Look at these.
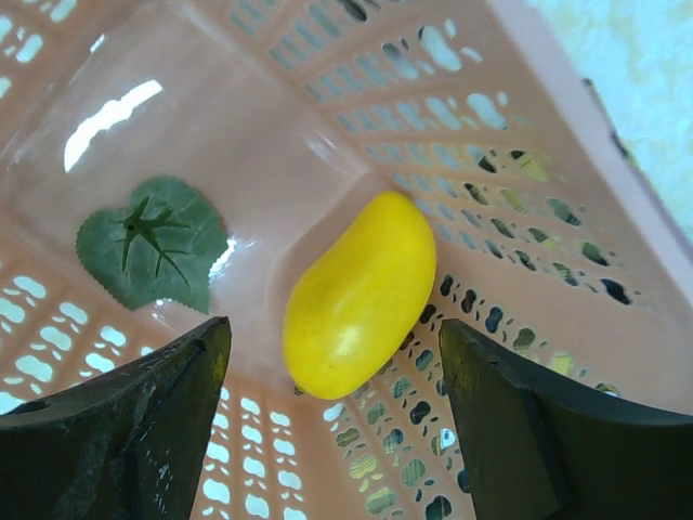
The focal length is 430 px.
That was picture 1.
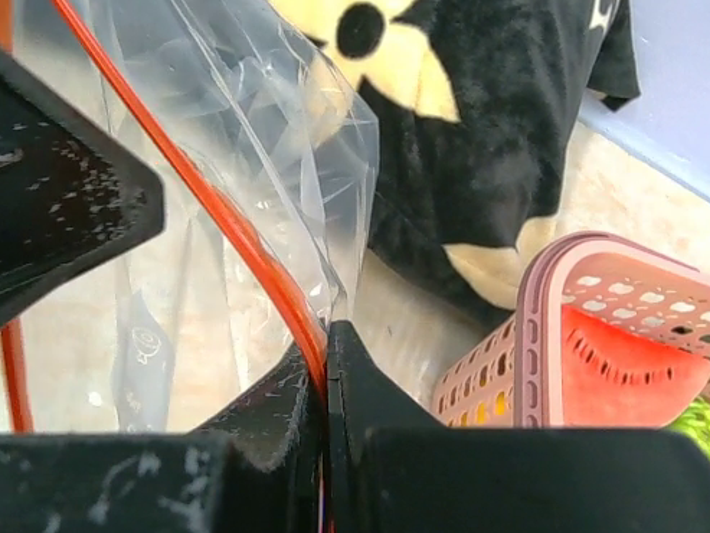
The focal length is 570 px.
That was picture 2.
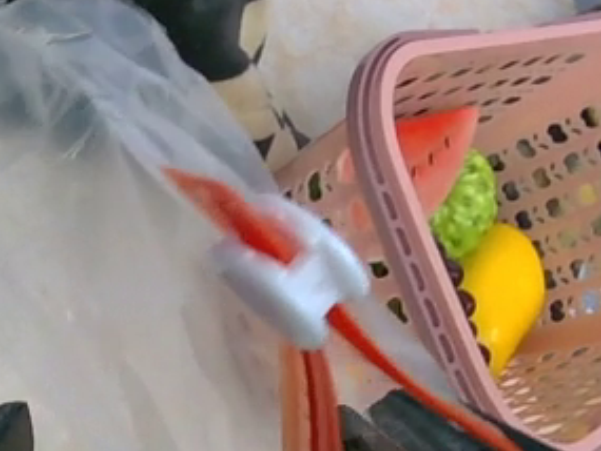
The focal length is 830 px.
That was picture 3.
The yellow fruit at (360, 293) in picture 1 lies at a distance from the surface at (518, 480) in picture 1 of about 14 centimetres.
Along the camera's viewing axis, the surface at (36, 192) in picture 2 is 9 centimetres out.
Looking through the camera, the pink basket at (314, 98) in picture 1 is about 22 centimetres away.
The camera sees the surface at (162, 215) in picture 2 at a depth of 11 centimetres.
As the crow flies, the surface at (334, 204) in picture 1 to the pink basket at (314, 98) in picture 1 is 6 centimetres.
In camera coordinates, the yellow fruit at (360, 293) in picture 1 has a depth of 22 centimetres.
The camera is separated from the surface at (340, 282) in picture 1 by 22 centimetres.
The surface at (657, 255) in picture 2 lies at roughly 31 centimetres from the camera.
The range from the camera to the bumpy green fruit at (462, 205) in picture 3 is 53 centimetres.
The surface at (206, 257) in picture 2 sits 40 centimetres from the camera.
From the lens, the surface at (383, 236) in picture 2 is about 40 centimetres away.
